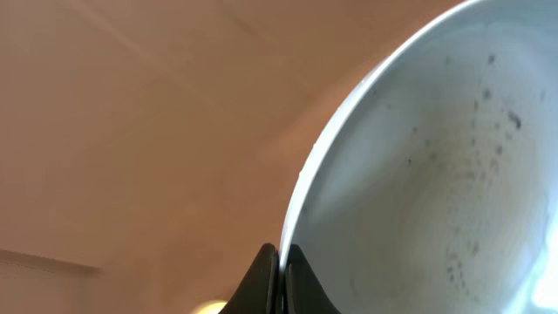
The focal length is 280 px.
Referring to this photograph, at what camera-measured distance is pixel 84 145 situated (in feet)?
1.70

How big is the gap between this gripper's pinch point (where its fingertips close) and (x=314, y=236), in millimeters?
14

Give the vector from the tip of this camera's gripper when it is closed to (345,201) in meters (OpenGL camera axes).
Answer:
(0.023, 0.019, -0.001)

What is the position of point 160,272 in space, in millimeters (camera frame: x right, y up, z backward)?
(-277, -265, -650)

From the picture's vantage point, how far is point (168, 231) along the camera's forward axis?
0.71 meters

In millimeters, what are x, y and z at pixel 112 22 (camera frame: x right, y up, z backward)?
(-233, 188, -388)

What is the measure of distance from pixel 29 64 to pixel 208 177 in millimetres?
355

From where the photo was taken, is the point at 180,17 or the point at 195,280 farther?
the point at 195,280

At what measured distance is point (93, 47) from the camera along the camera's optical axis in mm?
406

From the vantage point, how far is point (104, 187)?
59.9cm

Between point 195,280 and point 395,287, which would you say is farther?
point 195,280

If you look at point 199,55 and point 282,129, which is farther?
point 282,129

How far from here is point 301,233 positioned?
0.310 feet

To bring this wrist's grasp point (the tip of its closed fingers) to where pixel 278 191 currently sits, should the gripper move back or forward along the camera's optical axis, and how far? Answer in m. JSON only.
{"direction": "forward", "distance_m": 0.423}

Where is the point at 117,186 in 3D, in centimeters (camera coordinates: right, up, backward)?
(-35.1, -6.1, -60.4)

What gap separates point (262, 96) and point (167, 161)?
0.793ft

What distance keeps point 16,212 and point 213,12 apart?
61.0 centimetres

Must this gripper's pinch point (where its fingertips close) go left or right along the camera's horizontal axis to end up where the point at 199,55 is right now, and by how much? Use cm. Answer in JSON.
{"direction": "left", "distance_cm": 12.6}

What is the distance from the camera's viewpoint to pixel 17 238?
665mm

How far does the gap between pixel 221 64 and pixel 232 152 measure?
19.4 cm

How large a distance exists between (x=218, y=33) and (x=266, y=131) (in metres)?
0.21

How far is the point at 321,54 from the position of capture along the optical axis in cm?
47.6

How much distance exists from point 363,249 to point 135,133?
0.52 m

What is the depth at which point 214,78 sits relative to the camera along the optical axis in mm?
472

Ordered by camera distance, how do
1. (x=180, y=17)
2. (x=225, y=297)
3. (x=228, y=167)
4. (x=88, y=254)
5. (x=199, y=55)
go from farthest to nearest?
(x=88, y=254)
(x=228, y=167)
(x=225, y=297)
(x=199, y=55)
(x=180, y=17)

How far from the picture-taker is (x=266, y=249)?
86 millimetres

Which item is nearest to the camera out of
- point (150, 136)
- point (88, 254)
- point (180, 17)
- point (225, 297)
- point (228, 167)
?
point (180, 17)
